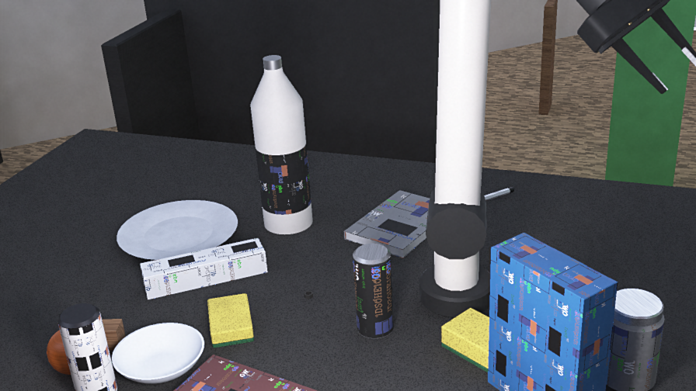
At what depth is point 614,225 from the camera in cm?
148.6

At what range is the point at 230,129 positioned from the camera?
2.635 m

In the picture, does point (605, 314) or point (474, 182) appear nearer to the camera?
point (605, 314)

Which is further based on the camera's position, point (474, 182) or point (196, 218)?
point (196, 218)

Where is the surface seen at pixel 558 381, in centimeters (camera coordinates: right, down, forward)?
(24.9, 22.0, 101.7)

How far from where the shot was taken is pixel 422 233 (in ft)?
4.806

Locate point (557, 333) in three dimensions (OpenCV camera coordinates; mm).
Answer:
(242, 160, 993)

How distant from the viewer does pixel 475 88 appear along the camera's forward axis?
3.706 feet

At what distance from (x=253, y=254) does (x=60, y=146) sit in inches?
29.94

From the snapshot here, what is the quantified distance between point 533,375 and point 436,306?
24.4 cm

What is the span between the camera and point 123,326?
1.265 metres

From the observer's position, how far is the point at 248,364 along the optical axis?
1.204 metres

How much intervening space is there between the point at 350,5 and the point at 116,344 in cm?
134.0

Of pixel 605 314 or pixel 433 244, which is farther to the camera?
pixel 433 244

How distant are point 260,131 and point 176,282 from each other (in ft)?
0.936

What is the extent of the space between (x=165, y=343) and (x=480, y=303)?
1.516ft

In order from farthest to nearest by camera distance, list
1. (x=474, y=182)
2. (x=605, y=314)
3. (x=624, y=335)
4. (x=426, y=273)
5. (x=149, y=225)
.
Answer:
(x=149, y=225)
(x=426, y=273)
(x=474, y=182)
(x=624, y=335)
(x=605, y=314)

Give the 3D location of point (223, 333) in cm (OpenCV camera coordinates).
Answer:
(-17.9, 19.7, 123.2)

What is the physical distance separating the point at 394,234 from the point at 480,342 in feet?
1.137

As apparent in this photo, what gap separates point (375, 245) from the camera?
3.971 ft

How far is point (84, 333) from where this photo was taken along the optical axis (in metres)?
1.087

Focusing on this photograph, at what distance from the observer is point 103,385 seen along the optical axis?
1.132m

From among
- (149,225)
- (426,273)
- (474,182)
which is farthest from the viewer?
(149,225)
